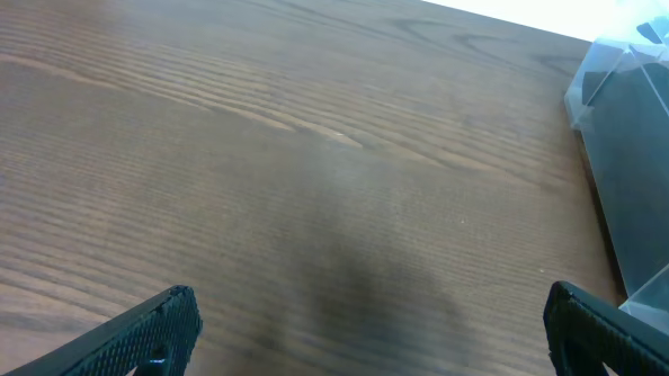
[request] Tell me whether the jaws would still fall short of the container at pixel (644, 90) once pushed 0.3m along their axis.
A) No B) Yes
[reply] A
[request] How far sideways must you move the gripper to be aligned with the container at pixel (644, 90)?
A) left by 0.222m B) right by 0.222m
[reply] B
